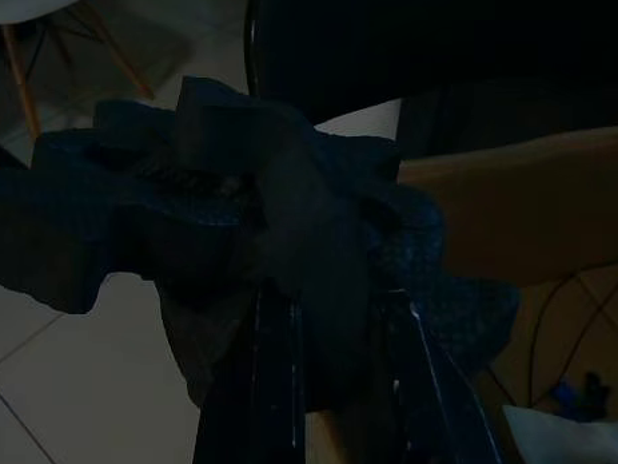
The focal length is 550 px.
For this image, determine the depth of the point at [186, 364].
12.2 cm or so.

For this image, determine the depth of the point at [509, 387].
46.2 cm or so.

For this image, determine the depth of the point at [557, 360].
47.8 cm or so.

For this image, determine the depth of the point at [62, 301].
9.9 cm or so.

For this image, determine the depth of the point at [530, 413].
42.3 cm or so.

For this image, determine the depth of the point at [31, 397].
89.7 cm or so.

